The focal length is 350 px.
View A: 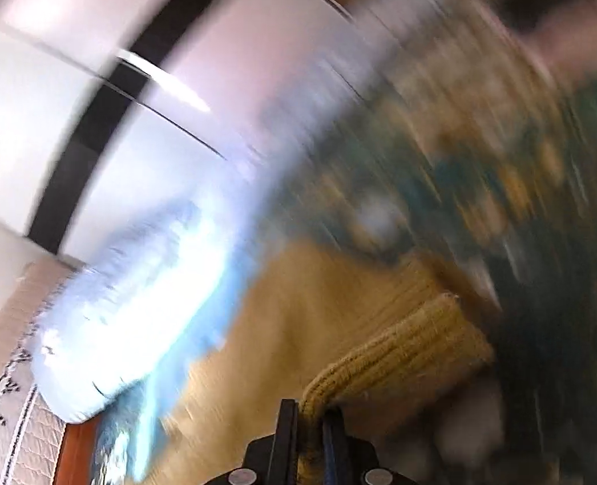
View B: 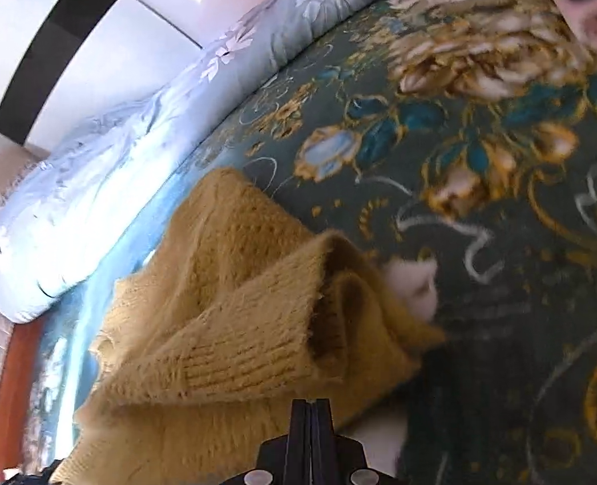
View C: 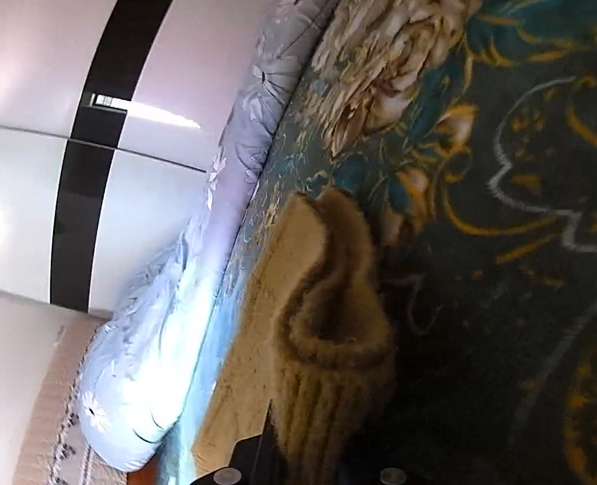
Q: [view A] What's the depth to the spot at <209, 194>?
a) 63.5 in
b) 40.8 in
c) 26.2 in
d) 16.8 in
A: b)
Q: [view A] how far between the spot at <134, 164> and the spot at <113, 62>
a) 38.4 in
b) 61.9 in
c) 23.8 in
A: c)
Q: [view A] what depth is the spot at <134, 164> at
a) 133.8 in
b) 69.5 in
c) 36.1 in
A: b)
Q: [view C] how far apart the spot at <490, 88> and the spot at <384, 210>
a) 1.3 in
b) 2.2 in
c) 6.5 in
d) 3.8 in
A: d)
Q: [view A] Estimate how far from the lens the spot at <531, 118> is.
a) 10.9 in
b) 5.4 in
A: a)
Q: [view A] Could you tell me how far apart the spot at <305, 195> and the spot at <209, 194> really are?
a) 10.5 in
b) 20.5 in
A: b)
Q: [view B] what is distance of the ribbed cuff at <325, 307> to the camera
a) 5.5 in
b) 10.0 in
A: a)
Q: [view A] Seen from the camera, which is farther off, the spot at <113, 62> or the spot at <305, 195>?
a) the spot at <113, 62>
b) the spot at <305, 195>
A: a)
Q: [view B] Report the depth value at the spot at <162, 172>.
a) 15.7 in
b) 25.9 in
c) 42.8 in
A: b)
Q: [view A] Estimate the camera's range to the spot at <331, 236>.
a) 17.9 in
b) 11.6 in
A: a)
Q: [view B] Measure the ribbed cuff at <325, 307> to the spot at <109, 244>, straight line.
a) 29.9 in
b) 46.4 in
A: a)
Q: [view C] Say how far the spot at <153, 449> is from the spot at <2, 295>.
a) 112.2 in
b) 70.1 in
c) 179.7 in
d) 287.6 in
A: b)
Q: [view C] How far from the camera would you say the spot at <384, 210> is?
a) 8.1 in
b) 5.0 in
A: a)
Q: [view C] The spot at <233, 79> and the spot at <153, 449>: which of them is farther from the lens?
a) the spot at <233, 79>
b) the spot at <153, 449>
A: a)
